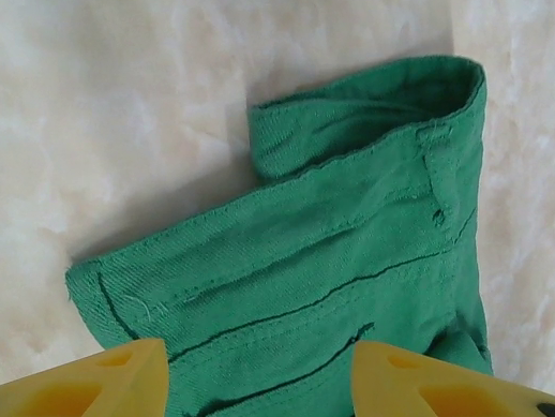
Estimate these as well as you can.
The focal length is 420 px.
In the comparison between the spot at 494,328 and the spot at 468,252, the closer to the camera is the spot at 468,252.
Measured from the camera, the spot at 35,8 is thirteen centimetres away.
The spot at 315,330 appears at a camera distance of twenty centimetres.
From where the picture was taken, the spot at 535,243 is about thirty-four centimetres away.
Between the spot at 122,209 and the spot at 554,50, the more distant from the lens is the spot at 554,50.
